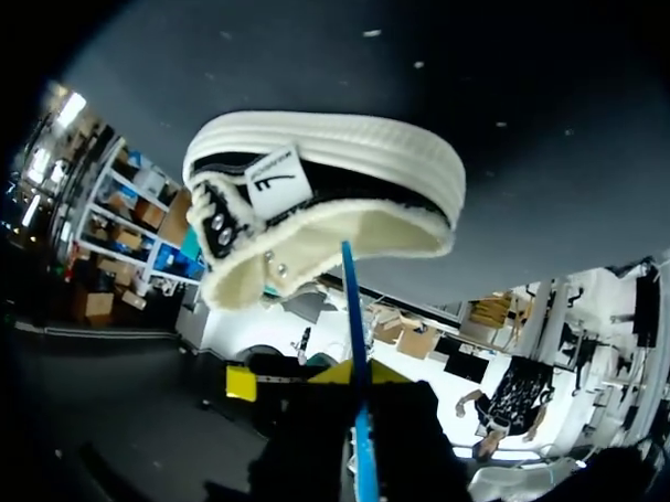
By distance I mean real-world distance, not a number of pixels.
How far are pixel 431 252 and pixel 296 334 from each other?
3525 mm

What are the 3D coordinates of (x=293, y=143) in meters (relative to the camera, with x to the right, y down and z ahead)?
(-0.024, -0.060, 0.119)

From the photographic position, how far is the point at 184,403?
2.83 m

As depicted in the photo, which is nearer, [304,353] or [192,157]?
[192,157]

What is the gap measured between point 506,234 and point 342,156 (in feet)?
0.45

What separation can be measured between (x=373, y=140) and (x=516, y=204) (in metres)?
0.10

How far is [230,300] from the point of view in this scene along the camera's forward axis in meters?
0.16

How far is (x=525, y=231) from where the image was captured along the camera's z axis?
0.12 metres

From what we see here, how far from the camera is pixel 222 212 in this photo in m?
0.14

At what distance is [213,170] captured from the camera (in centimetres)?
15.0

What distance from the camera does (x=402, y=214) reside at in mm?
104

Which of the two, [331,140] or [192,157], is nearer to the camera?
[331,140]

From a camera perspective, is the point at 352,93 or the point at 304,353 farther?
the point at 304,353

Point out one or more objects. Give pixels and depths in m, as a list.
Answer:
- shoe (320, 175): 0.118 m
- insole (360, 430): 0.072 m

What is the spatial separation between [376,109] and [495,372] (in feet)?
12.13

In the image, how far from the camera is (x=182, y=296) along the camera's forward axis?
11.629ft

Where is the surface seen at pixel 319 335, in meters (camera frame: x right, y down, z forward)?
(-0.237, 1.218, 3.181)

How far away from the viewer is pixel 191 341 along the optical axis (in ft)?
11.45
